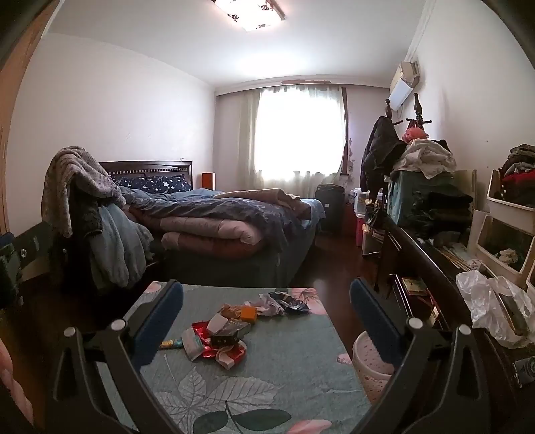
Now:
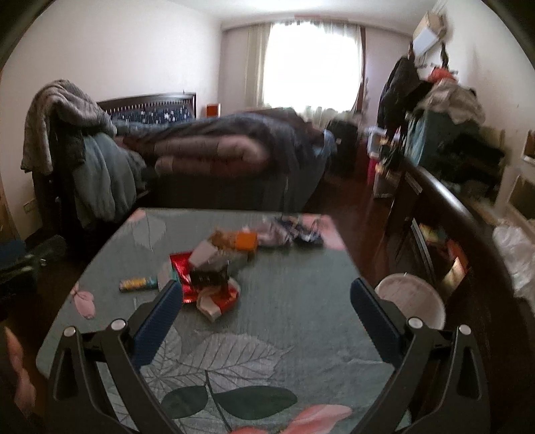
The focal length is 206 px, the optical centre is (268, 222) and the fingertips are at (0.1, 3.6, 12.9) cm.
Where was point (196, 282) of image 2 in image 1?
[214, 343]
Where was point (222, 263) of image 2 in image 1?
[234, 330]
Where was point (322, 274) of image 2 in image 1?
[306, 334]
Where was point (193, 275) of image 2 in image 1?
[212, 339]
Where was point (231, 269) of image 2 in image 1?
[240, 334]
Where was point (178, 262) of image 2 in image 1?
[198, 329]
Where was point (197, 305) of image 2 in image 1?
[216, 358]
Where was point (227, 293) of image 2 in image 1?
[238, 350]
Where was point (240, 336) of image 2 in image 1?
[248, 378]
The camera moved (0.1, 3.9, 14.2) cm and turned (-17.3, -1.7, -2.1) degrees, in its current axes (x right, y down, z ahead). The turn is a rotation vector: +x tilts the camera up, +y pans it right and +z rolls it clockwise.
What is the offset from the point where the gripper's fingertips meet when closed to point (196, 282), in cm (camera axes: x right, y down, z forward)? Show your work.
Same point in image 1: (214, 343)
Lens distortion: too large to triangulate
Depth by eye ≈ 27.9 cm
Right of the camera ≈ -10.5 cm
Down from the camera ≈ 8.8 cm
Offset = (right, down, depth) − fingertips = (-10.5, 8.8, 27.9) − (0.1, 3.6, 12.9) = (-10.6, 5.2, 15.0) cm
Between the fingers? no
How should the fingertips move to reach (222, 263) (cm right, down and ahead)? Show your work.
Same point in image 1: (234, 330)
Lens distortion: too large to triangulate
Depth by eye ≈ 28.9 cm
Right of the camera ≈ -6.6 cm
Down from the camera ≈ 5.9 cm
Offset = (right, down, depth) − fingertips = (-6.6, 5.9, 28.9) − (0.1, 3.6, 12.9) = (-6.7, 2.3, 16.0) cm
Between the fingers? no
